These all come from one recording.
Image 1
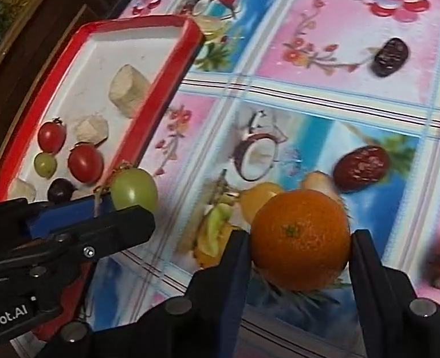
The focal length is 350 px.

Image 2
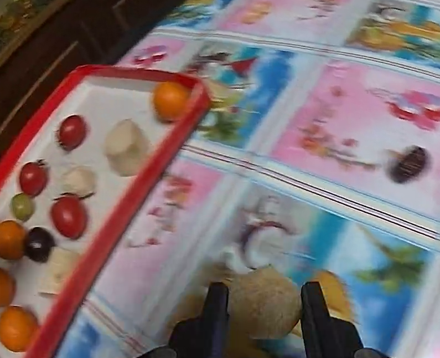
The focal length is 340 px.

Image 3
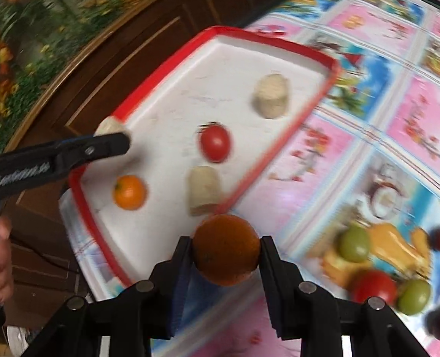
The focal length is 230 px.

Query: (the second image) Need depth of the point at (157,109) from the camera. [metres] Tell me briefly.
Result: Close to 0.277 m.
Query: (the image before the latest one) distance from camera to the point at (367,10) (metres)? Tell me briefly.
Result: 0.313 m or so.
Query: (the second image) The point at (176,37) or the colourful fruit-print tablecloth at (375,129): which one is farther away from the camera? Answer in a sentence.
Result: That would be the point at (176,37).
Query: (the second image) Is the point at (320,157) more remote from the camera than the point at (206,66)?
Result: no
